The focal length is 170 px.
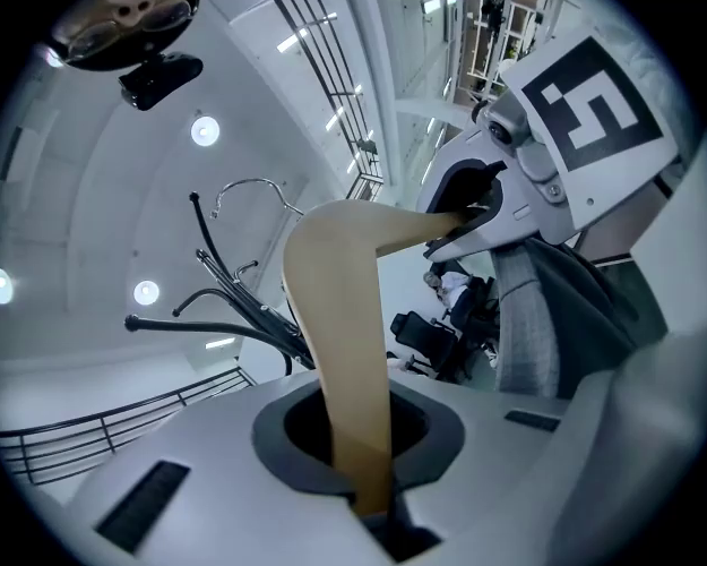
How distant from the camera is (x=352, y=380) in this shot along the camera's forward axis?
7.3cm

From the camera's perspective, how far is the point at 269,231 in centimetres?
518.5

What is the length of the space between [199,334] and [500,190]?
5.384 meters

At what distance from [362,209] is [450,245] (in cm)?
8.5

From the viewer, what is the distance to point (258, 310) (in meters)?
0.277

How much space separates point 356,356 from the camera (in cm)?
7.5

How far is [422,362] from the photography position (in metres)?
2.055

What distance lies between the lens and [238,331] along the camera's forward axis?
22.4cm

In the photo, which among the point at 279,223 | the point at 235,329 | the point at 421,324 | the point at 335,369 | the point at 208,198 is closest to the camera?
the point at 335,369

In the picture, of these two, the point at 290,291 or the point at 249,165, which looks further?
the point at 249,165

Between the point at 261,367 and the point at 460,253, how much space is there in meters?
3.896

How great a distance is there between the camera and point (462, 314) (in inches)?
71.23

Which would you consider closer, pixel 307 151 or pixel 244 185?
pixel 244 185

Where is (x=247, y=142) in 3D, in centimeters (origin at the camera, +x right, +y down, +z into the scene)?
(-254.9, -341.4, 302.4)

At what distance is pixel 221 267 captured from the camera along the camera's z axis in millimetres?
321

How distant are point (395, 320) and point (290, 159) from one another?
538.0 centimetres

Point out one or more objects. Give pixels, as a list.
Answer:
- garment (537, 317)

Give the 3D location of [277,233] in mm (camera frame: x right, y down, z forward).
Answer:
(-2611, -1707, 5495)
